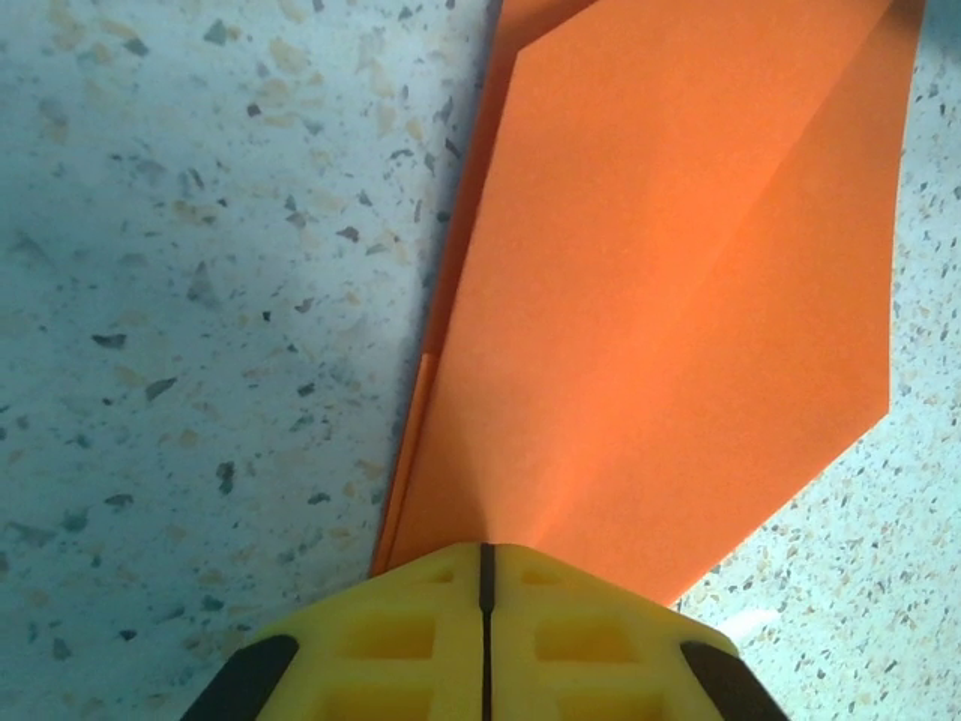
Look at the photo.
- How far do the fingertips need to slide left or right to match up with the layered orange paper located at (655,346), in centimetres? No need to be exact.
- Right: 3 centimetres
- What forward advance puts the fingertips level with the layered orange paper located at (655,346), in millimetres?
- 27 millimetres
